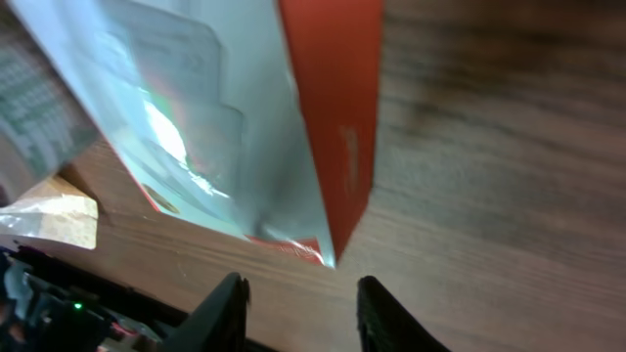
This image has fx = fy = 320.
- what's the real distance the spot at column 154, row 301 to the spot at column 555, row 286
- Around 0.414 m
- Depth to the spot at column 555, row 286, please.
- Around 0.124 m
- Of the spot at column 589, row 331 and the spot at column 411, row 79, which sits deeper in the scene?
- The spot at column 589, row 331
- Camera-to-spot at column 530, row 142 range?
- Around 0.088 m
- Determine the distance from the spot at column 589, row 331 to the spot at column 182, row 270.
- Around 0.269 m
